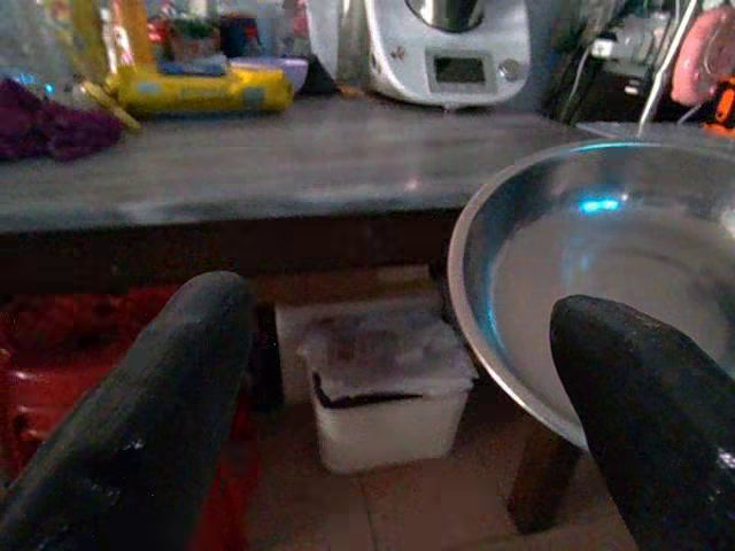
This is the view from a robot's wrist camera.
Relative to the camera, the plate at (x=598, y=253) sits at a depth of 216 mm.
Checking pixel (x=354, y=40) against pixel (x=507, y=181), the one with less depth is pixel (x=507, y=181).
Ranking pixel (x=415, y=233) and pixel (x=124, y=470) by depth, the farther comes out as pixel (x=415, y=233).
